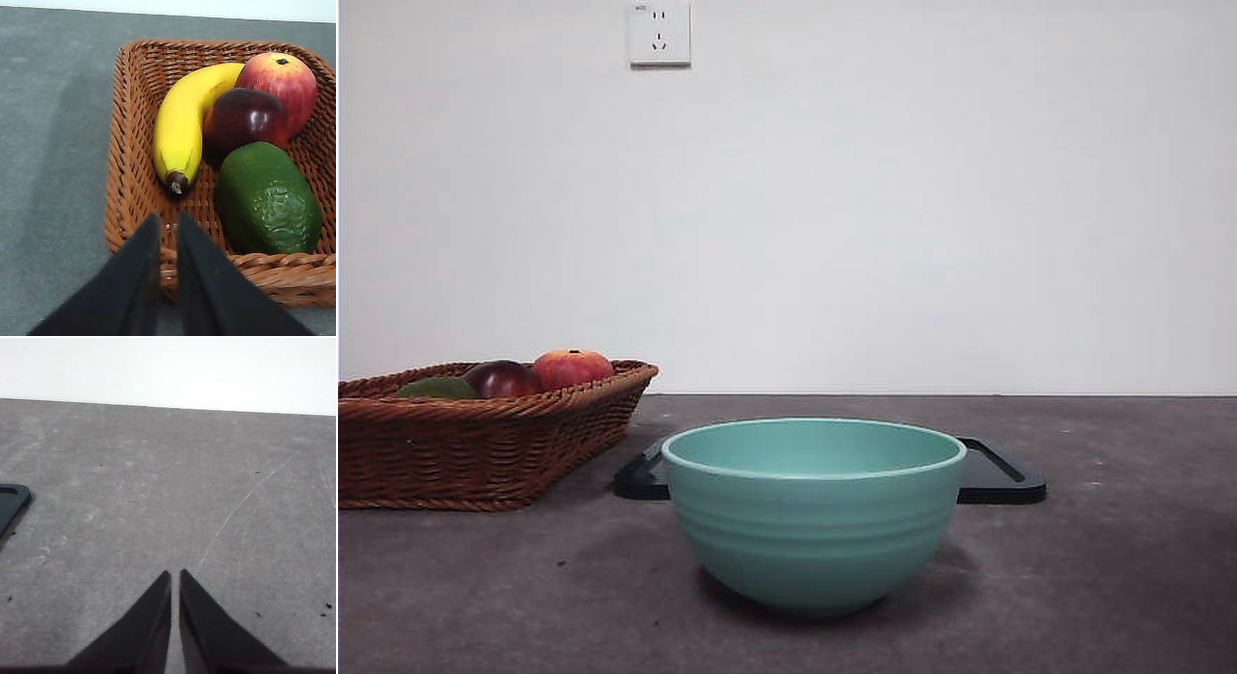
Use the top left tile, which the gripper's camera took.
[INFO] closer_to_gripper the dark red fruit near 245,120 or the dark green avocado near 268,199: The dark green avocado
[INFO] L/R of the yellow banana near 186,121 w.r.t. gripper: Right
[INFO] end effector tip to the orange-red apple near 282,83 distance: 249 mm
